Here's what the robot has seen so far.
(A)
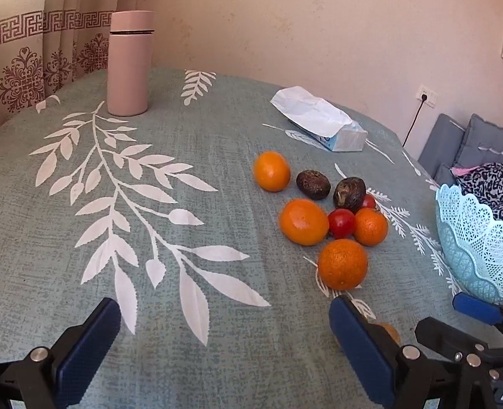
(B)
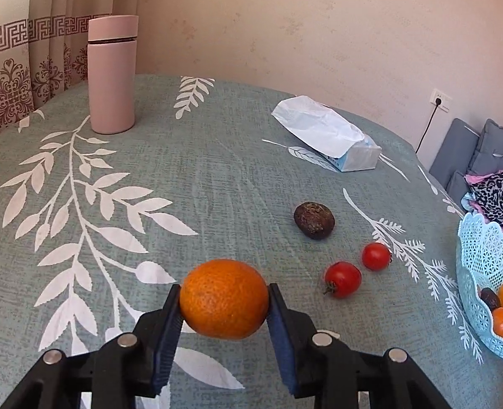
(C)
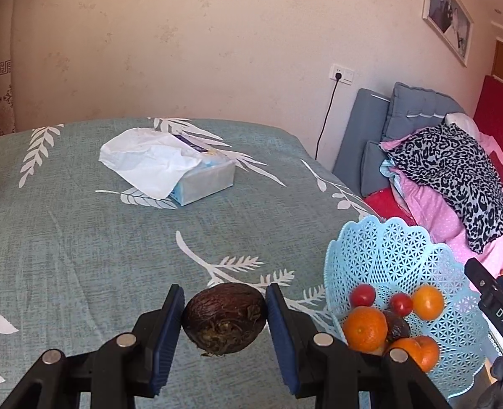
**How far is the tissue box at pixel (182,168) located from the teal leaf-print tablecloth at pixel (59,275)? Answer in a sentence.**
The vector from the tissue box at pixel (182,168) to the teal leaf-print tablecloth at pixel (59,275) has a length of 17.6 centimeters.

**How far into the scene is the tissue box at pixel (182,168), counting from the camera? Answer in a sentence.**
The camera's distance to the tissue box at pixel (182,168) comes out to 28.4 centimeters.

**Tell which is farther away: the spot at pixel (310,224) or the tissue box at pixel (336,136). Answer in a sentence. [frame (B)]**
Of the spot at pixel (310,224) and the tissue box at pixel (336,136), the camera is farther from the tissue box at pixel (336,136).

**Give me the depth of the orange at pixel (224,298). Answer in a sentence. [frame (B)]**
The orange at pixel (224,298) lies at roughly 9.4 centimeters from the camera.

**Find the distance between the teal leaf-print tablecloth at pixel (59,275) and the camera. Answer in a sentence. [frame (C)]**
The estimated depth of the teal leaf-print tablecloth at pixel (59,275) from the camera is 18.6 centimeters.

